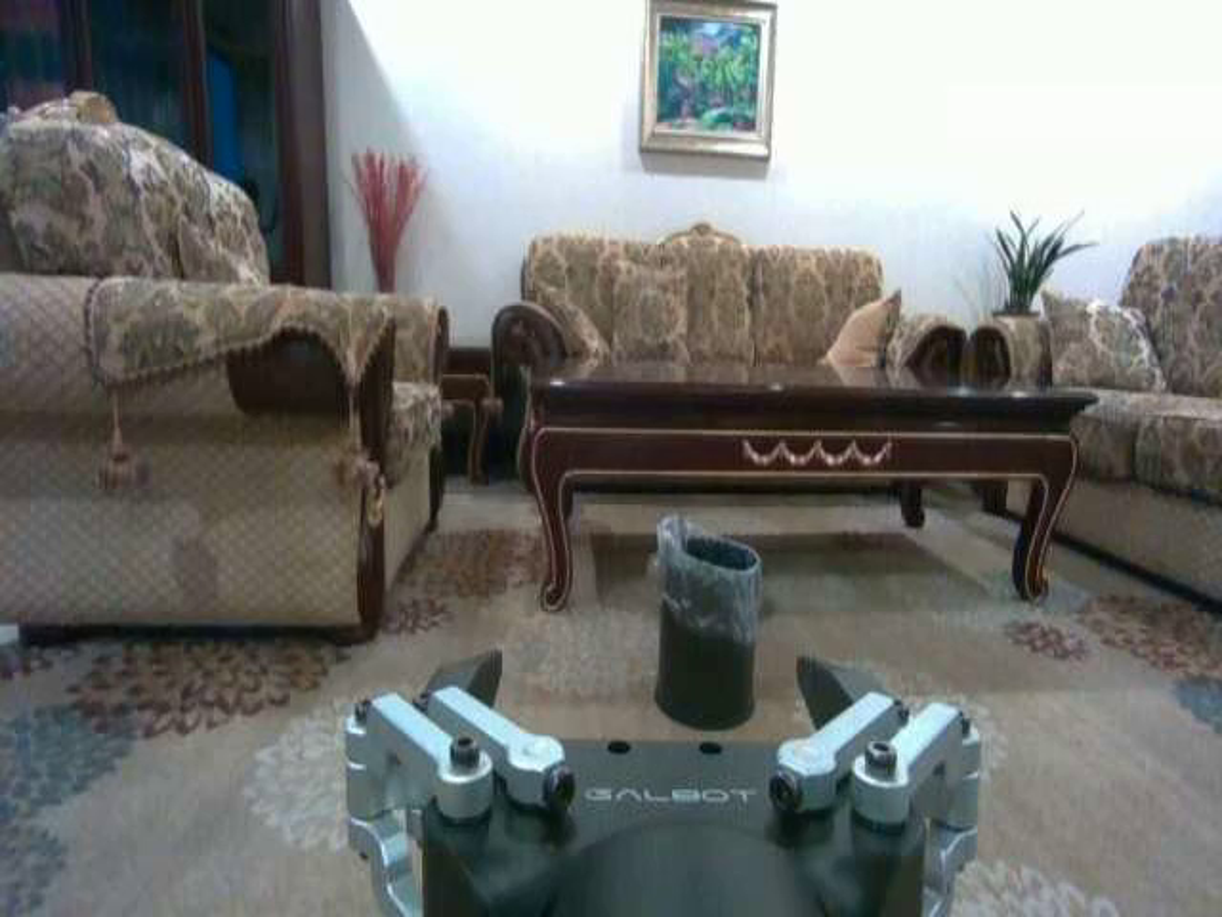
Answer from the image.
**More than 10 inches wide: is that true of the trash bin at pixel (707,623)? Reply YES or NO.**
NO

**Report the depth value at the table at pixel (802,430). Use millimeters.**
The table at pixel (802,430) sits 1784 millimeters from the camera.

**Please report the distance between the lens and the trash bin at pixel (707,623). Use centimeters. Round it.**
The camera sees the trash bin at pixel (707,623) at a depth of 127 centimeters.

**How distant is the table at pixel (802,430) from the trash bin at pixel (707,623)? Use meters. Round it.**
A string stretched from the trash bin at pixel (707,623) to the table at pixel (802,430) would measure 0.70 meters.

